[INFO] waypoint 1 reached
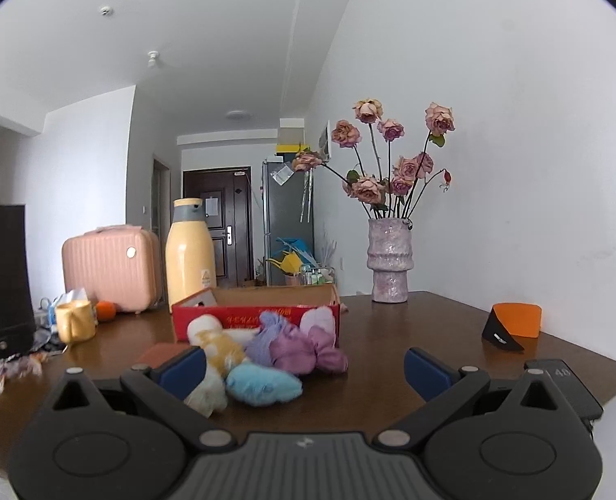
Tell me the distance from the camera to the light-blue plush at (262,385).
It's 0.3 metres away.
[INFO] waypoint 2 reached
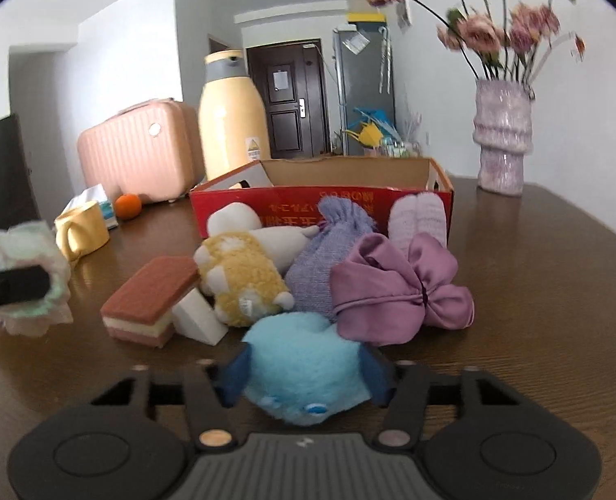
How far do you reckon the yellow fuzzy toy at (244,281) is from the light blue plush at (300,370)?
The distance is about 0.1 metres.
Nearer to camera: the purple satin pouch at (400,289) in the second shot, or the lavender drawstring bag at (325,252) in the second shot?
The purple satin pouch is in front.
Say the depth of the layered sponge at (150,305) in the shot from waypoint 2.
0.2 metres or so.
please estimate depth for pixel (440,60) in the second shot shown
1.3 metres from the camera.
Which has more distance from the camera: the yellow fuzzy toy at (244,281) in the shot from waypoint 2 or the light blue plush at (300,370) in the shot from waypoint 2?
The more distant is the yellow fuzzy toy.
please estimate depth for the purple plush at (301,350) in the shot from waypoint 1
Roughly 0.4 metres from the viewpoint.
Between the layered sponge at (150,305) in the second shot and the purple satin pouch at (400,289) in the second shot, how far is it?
I'd say 0.2 metres.
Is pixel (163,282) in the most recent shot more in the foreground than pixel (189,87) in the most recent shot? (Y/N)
Y
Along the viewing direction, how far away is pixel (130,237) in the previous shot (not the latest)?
It's roughly 0.7 metres from the lens.
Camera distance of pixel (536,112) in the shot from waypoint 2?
The depth is 0.6 metres.
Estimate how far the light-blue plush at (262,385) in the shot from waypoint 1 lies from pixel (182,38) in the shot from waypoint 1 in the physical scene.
About 2.8 metres apart.
